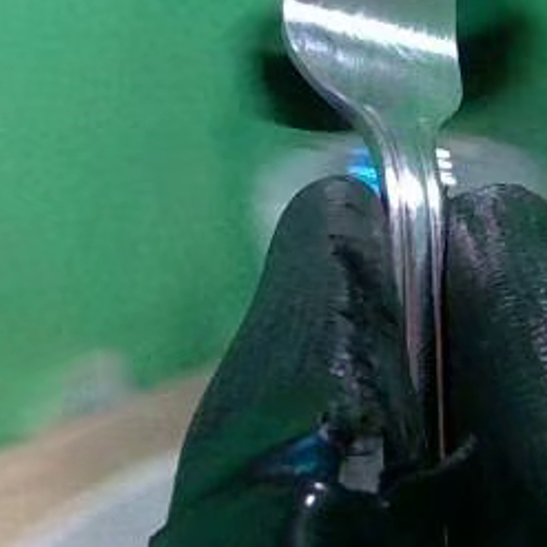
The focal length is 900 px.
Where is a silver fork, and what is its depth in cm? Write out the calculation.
Position in the image: (373, 36)
Edge pixels: (304, 73), (459, 81)
Size in the image = sqrt((459 - 304)**2 + (81 - 73)**2) = 155 px
Actual size ~ 2.0 cm
Distance from the camera = focal length * actual size / size in the image = 900 * 2.0 / 155 = 11.6 cm
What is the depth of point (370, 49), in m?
0.112
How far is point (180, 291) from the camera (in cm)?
36.4
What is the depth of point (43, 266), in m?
0.340
